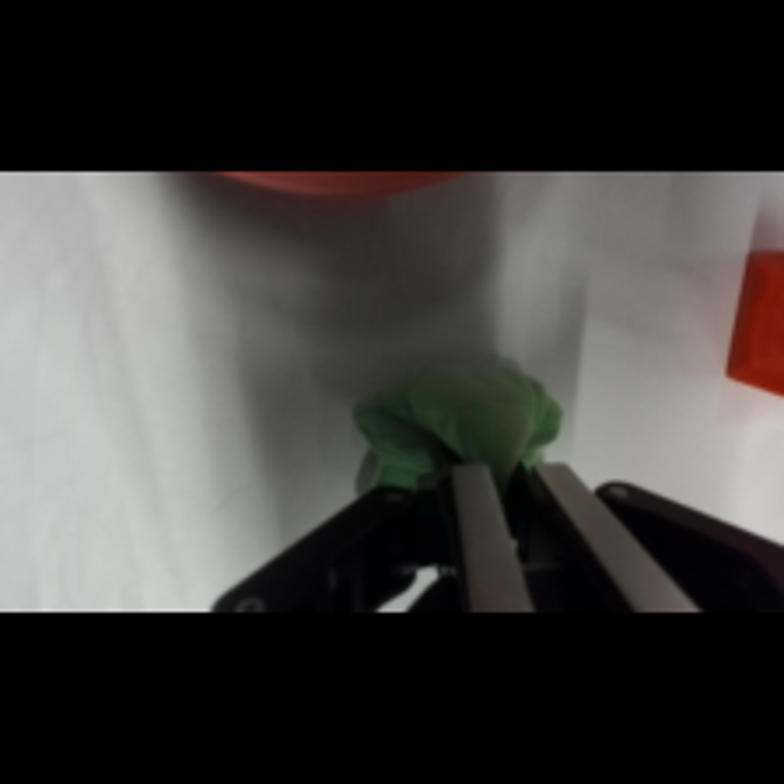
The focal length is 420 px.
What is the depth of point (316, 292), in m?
0.166
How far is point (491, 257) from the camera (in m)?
0.167
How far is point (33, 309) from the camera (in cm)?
16.0
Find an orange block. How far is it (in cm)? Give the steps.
Location: (757, 348)
Edge pixels: (756, 253), (756, 386)
Size in the image = 386 − 253 = 133 px
Real size ≈ 5.5 cm
Distance = focal length × real size ÷ size in the image = 420 × 5.5 ÷ 133 = 17.4 cm
